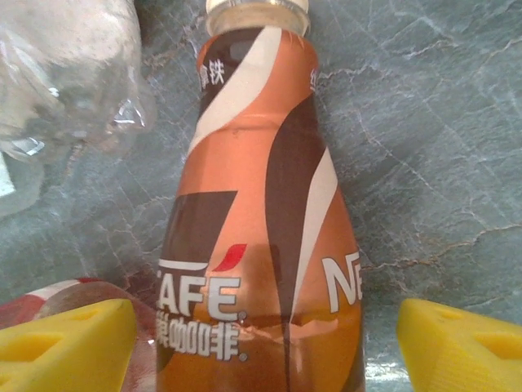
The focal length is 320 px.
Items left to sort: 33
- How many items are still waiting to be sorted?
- There are 33 items left to sort.
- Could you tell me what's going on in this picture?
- A Nescafé coffee bottle with an orange and brown label lies on a grey-green marbled surface between two yellow gripper fingers, with clear plastic and a partly visible red and white item to the left.
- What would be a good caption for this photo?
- A robot's-eye view of a drink on a marbled surface.
- how should u move the fingers to reach the brown coffee bottle located at (261, 229) (side, height, depth)
(Unit: inches) Reply in plain English.
- For the jaws to reach the brown coffee bottle located at (261, 229), they need to travel 0.0 in to the left, 1.3 in up and 0.3 in back.
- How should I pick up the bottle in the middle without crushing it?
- Grip it gently around its body.
